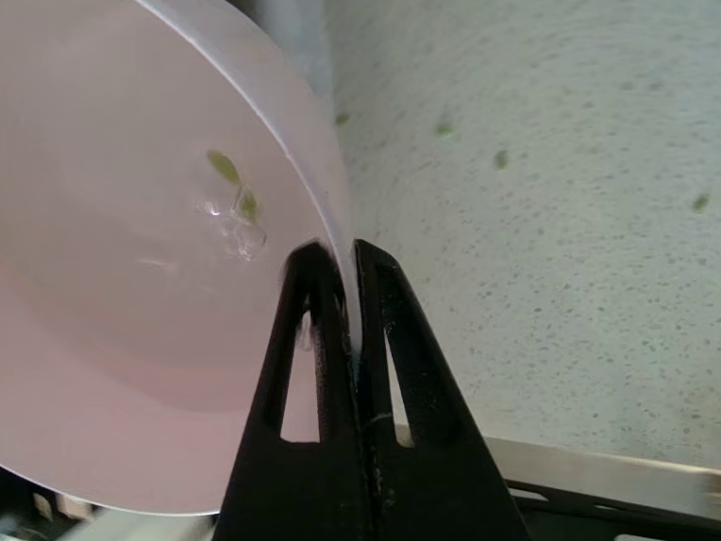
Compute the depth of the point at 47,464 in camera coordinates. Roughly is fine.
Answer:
15cm.
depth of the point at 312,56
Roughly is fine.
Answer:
35cm.
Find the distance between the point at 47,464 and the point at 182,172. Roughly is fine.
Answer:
8cm.
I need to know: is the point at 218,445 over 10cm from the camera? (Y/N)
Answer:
Y.
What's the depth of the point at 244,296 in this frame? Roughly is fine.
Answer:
17cm.
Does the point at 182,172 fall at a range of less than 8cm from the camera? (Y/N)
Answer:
N.
